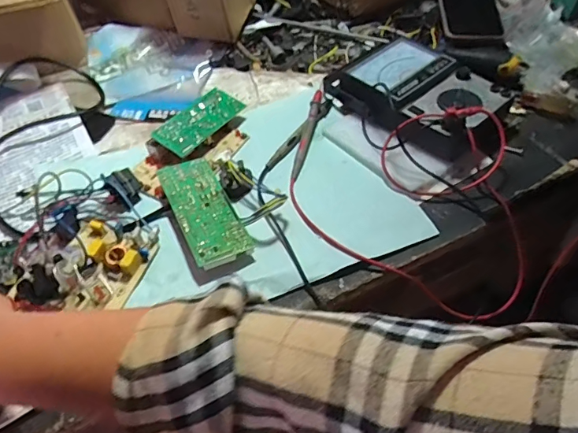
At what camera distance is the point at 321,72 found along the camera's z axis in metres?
0.59

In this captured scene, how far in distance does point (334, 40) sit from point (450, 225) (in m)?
0.33

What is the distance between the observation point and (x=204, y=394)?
0.23m

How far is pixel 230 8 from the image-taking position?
604mm

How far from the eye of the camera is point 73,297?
1.358 ft

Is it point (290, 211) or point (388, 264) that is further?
point (290, 211)

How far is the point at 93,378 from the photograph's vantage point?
10.01 inches

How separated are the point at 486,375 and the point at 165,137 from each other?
0.41 m

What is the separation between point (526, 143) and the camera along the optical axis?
0.51 metres

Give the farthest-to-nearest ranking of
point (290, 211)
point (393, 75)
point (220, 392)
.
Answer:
point (393, 75) → point (290, 211) → point (220, 392)

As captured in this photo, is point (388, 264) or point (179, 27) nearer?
point (388, 264)

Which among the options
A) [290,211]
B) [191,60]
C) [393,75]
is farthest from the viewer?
[191,60]

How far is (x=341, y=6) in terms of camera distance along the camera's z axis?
61.9 centimetres

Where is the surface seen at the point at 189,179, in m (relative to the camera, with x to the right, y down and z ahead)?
(-0.103, -0.039, 0.480)

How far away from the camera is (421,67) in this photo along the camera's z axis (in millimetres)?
510

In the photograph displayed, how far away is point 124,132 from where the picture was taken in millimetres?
555

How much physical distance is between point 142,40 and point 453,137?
44.4 centimetres

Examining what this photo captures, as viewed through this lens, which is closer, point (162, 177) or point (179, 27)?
point (162, 177)

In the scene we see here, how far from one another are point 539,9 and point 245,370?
555 mm

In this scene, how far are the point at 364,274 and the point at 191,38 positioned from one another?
0.43m

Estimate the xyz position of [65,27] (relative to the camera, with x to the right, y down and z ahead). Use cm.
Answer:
(-28.7, -24.3, 59.3)

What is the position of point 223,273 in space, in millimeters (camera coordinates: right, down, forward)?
(-60, 52, 422)

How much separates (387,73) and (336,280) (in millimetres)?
250
